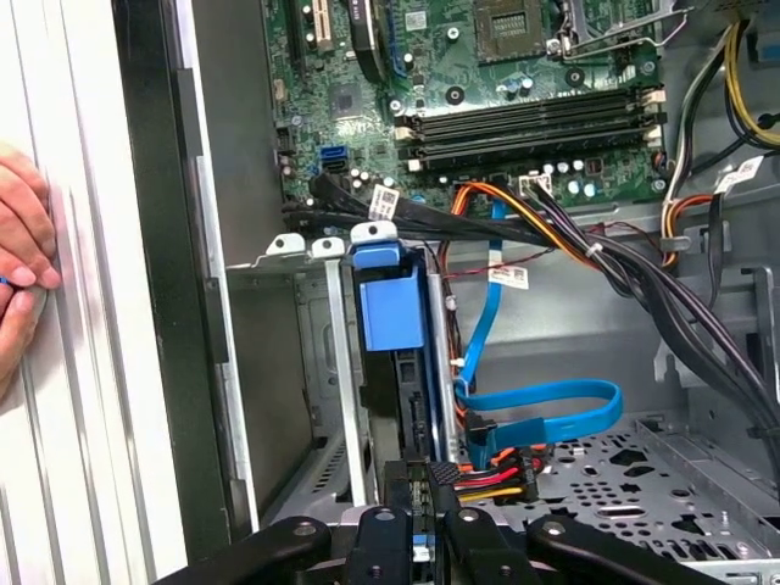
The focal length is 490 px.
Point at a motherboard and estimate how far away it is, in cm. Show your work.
Pixel: (418, 98)
Endpoints: (274, 104), (662, 104)
Size in the image = 662 - 274 = 388 px
True size ≈ 24.4 cm
Distance = focal length * true size / size in the image = 490 * 24.4 / 388 = 30.8 cm
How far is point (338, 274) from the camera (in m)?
0.19
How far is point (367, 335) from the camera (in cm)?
18.1
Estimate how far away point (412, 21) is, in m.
0.31
